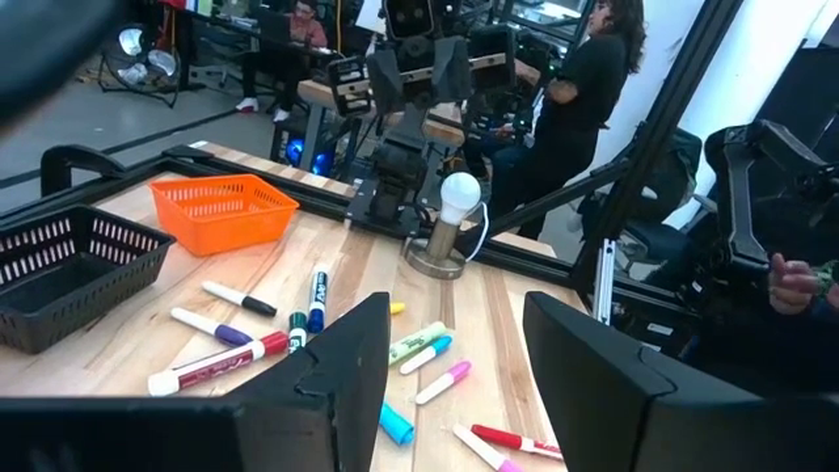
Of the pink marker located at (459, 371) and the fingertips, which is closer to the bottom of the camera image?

the pink marker located at (459, 371)

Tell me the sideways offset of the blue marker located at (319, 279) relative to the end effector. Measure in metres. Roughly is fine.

left by 0.14

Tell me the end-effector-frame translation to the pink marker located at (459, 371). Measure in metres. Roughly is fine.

right by 0.03, down by 0.23 and forward by 0.28

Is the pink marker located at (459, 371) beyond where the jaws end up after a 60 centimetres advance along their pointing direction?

no

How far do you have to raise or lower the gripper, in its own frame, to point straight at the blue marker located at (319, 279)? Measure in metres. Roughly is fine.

down by 0.17

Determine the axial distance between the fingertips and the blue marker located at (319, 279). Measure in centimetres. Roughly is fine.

37

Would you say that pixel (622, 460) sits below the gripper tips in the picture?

yes

